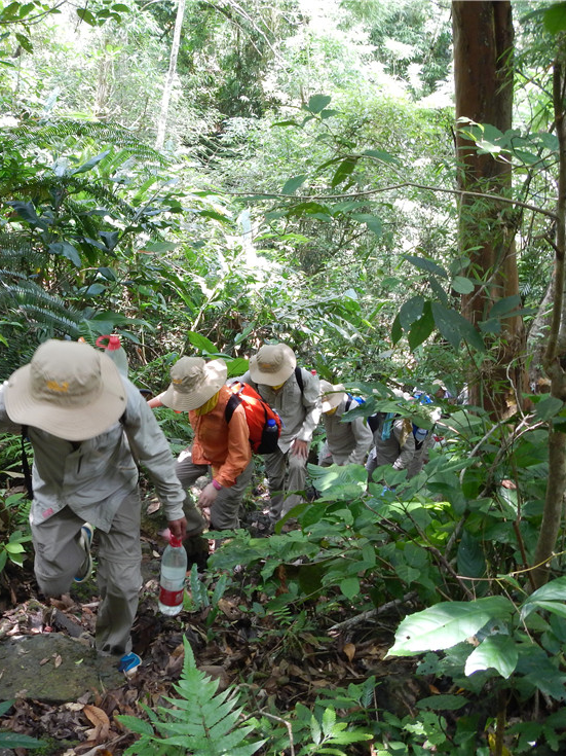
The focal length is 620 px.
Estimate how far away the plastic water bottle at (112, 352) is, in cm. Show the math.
Edge pixels: (96, 339), (128, 375)
Actual size ≈ 35.9 cm
Size in the image = √((128 − 96)² + (375 − 339)²) = 48 px
Depth = focal length × actual size / size in the image = 620 × 35.9 / 48 = 463.7 cm
